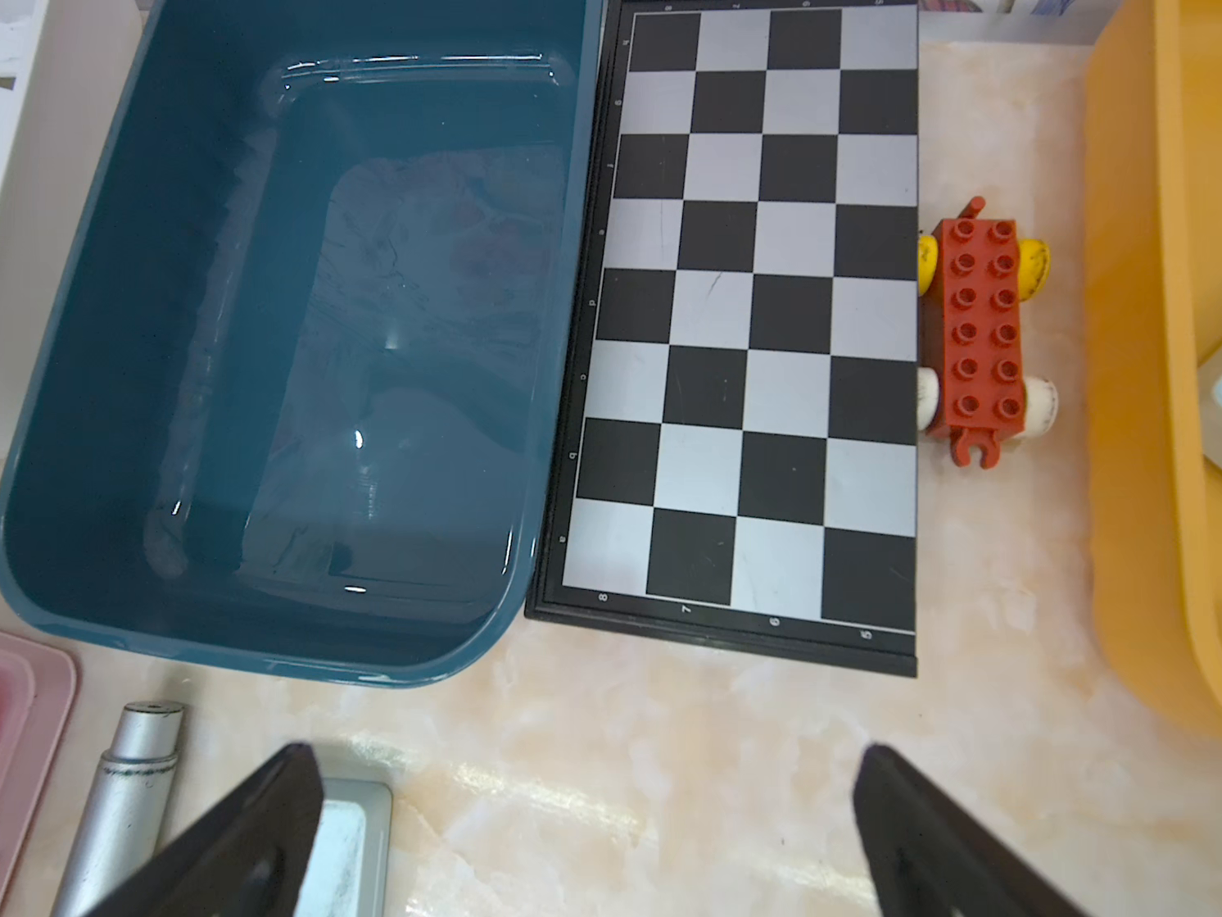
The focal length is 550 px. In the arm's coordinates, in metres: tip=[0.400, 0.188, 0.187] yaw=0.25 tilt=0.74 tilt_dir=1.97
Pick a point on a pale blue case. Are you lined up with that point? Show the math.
Pale blue case: pixel (347, 869)
Spot straight below the gripper: (638, 689)
Offset right in the picture ≈ -0.123 m
Offset up in the picture ≈ -0.068 m
Picture right, in the arm's axes = (cos(yaw), sin(yaw)) = (cos(0.25), sin(0.25)) = (0.969, 0.247)
Picture up, in the arm's axes = (-sin(yaw), cos(yaw)) = (-0.247, 0.969)
Move = offset right × picture right + offset up × picture up = -0.123 × (0.969, 0.247) + (-0.068) × (-0.247, 0.969) = (-0.102, -0.096) m
New position = tip + move = (0.400, 0.188) + (-0.102, -0.096) = (0.298, 0.092) m
Distance to move = √((-0.102)² + (-0.096)²) = 0.140 m
Lined up (within 0.02 m)? 0.140 ≥ 0.02, so no
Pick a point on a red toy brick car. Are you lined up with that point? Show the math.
Red toy brick car: pixel (982, 333)
Spot straight below the gripper: (638, 689)
Offset right in the picture ≈ 0.156 m
Offset up in the picture ≈ 0.146 m
Picture right, in the arm's axes = (cos(yaw), sin(yaw)) = (cos(0.25), sin(0.25)) = (0.969, 0.247)
Picture up, in the arm's axes = (-sin(yaw), cos(yaw)) = (-0.247, 0.969)
Move = offset right × picture right + offset up × picture up = 0.156 × (0.969, 0.247) + 0.146 × (-0.247, 0.969) = (0.115, 0.180) m
New position = tip + move = (0.400, 0.188) + (0.115, 0.180) = (0.515, 0.368) m
Distance to move = √(0.115² + 0.180²) = 0.214 m
Lined up (within 0.02 m)? 0.214 ≥ 0.02, so no
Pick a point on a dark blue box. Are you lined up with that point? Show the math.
Dark blue box: pixel (3, 546)
Spot straight below the gripper: (638, 689)
Offset right in the picture ≈ -0.264 m
Offset up in the picture ≈ 0.053 m
Picture right, in the arm's axes = (cos(yaw), sin(yaw)) = (cos(0.25), sin(0.25)) = (0.969, 0.247)
Picture up, in the arm's axes = (-sin(yaw), cos(yaw)) = (-0.247, 0.969)
Move = offset right × picture right + offset up × picture up = -0.264 × (0.969, 0.247) + 0.053 × (-0.247, 0.969) = (-0.269, -0.014) m
New position = tip + move = (0.400, 0.188) + (-0.269, -0.014) = (0.131, 0.174) m
Distance to move = √((-0.269)² + (-0.014)²) = 0.269 m
Lined up (within 0.02 m)? 0.269 ≥ 0.02, so no
